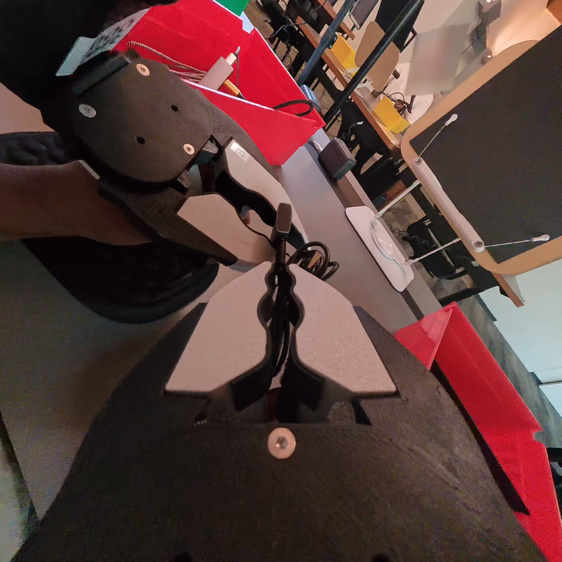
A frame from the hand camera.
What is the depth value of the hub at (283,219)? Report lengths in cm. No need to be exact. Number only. 15
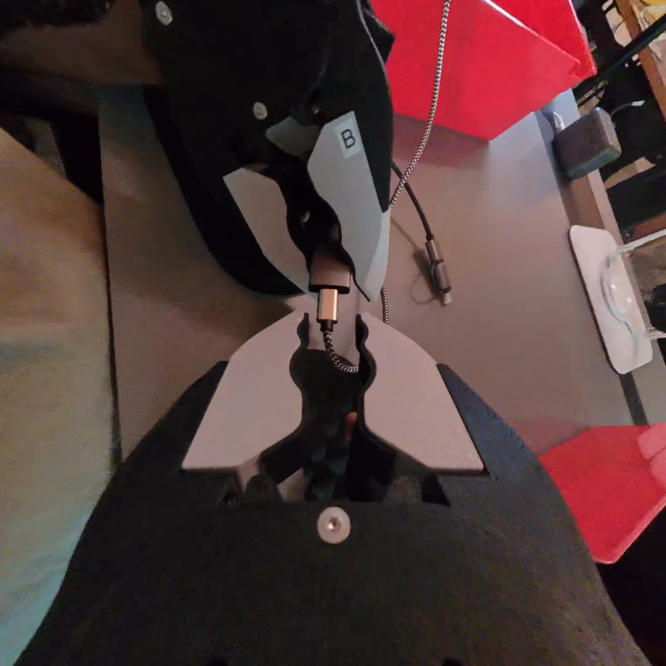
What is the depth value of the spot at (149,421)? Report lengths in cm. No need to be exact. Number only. 14
